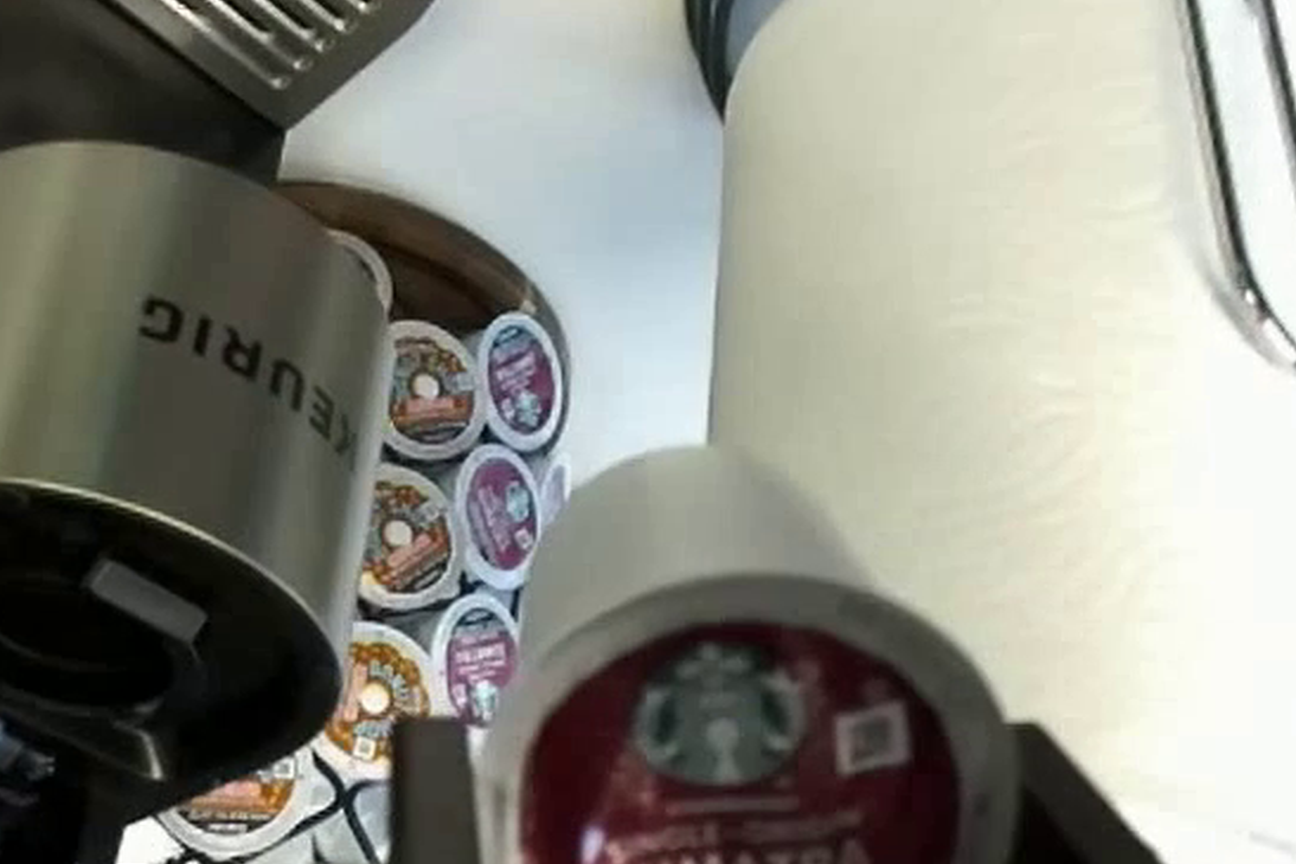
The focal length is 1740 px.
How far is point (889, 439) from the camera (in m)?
0.385
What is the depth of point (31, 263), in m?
0.349
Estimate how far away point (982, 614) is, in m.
0.349
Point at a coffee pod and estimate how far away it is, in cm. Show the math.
Pixel: (745, 775)
Endpoints: (506, 695), (1012, 832)
Span in the image = sqrt((1012 - 506)**2 + (832 - 695)**2) = 524 px
Actual span ~ 4.6 cm
Depth = focal length * actual span / span in the image = 1740 * 4.6 / 524 = 15.3 cm
